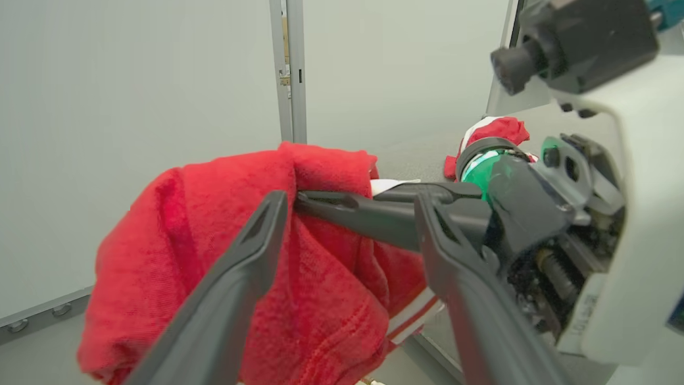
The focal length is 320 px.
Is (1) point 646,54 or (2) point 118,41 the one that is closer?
(1) point 646,54

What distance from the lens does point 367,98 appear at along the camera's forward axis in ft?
3.23

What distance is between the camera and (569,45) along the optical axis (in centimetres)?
9.2

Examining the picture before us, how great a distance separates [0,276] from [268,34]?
739mm

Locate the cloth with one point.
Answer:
(216,253)

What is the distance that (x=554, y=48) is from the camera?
0.317 ft

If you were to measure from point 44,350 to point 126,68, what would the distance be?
61.5 cm

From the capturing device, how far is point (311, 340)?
123mm

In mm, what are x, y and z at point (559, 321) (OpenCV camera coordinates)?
(70, 42, 102)

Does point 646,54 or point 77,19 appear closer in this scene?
point 646,54

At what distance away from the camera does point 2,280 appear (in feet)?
1.95

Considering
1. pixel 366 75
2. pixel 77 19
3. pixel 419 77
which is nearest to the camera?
pixel 77 19

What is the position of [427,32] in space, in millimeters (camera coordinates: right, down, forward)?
(278, -522, 1029)

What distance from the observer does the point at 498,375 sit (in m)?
0.06

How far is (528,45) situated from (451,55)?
1.19 metres

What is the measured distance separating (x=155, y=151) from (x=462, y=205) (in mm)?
714

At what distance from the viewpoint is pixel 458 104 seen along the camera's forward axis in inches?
50.77

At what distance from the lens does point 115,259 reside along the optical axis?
0.309 feet
